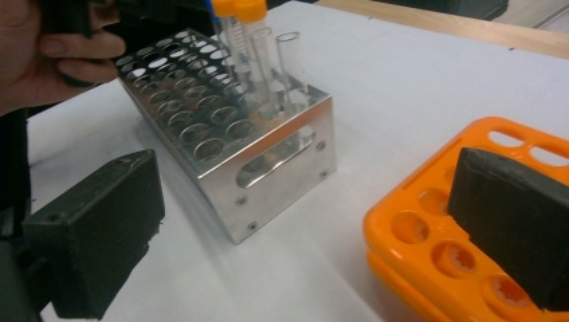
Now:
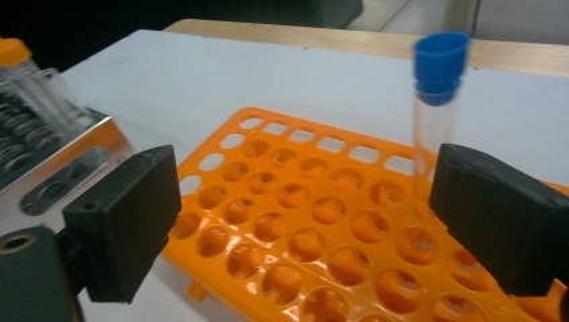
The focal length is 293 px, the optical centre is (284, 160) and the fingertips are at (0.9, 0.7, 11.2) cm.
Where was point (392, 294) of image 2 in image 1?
out of view
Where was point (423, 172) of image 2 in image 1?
out of view
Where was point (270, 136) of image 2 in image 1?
[546, 165]
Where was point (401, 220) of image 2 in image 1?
out of view
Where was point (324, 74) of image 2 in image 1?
[548, 86]
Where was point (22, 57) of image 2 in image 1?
[263, 15]
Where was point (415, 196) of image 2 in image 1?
out of view
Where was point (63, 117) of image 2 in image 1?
[266, 86]
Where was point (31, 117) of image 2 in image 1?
[235, 79]
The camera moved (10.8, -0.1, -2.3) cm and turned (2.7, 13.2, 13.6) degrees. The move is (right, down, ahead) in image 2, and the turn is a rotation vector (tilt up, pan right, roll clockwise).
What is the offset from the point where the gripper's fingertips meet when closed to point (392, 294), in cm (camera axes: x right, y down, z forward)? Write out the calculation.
In image 1: out of view, so can't triangulate
Estimated depth ≈ 12.0 cm
Right of the camera = (x - centre x) × depth / focal length = (392 - 284) × 12.0 / 293 = 4.4 cm
Down from the camera = (y - centre y) × depth / focal length = (294 - 160) × 12.0 / 293 = 5.5 cm
Offset = (right, down, depth) - fingertips = (4.4, 5.5, 12.0) - (0.9, 0.7, 11.2) = (3.5, 4.8, 0.8) cm
If I closed now, would that point be between the fingertips? no
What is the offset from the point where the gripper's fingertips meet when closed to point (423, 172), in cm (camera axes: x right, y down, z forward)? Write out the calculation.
In image 1: out of view, so can't triangulate
Estimated depth ≈ 12.0 cm
Right of the camera = (x - centre x) × depth / focal length = (423 - 284) × 12.0 / 293 = 5.7 cm
Down from the camera = (y - centre y) × depth / focal length = (172 - 160) × 12.0 / 293 = 0.5 cm
Offset = (right, down, depth) - fingertips = (5.7, 0.5, 12.0) - (0.9, 0.7, 11.2) = (4.8, -0.2, 0.8) cm
If I closed now, would that point be between the fingertips? maybe
